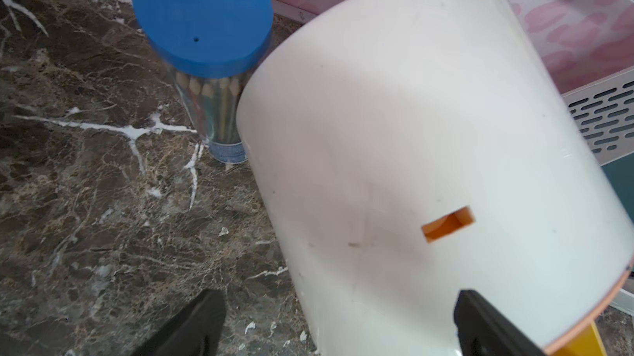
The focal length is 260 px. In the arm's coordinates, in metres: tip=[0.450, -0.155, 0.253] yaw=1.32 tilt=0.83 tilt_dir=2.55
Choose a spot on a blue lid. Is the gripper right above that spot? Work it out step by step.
Blue lid: pixel (201, 7)
Going straight down, the gripper lands at: (299, 277)
Error right in the picture: about -0.066 m
Error up in the picture: about 0.131 m
Picture right, in the arm's axes = (cos(yaw), sin(yaw)) = (cos(1.32), sin(1.32)) = (0.248, 0.969)
Picture up, in the arm's axes = (-sin(yaw), cos(yaw)) = (-0.969, 0.248)
Move = error right * picture right + error up * picture up = -0.066 * (0.248, 0.969) + 0.131 * (-0.969, 0.248) = (-0.143, -0.031) m
Goal = tip + move = (0.450, -0.155) + (-0.143, -0.031) = (0.307, -0.186) m
Length of the move = sqrt((-0.143)^2 + (-0.031)^2) = 0.146 m
Lined up (within 0.02 m)? 0.146 >= 0.02, so no
